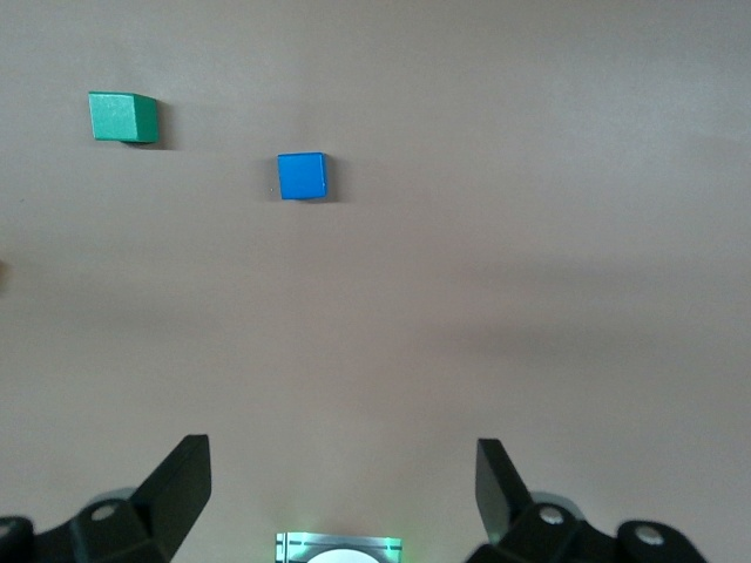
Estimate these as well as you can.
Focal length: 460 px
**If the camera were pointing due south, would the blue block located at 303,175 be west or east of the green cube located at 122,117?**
West

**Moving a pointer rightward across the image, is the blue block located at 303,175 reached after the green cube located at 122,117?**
Yes

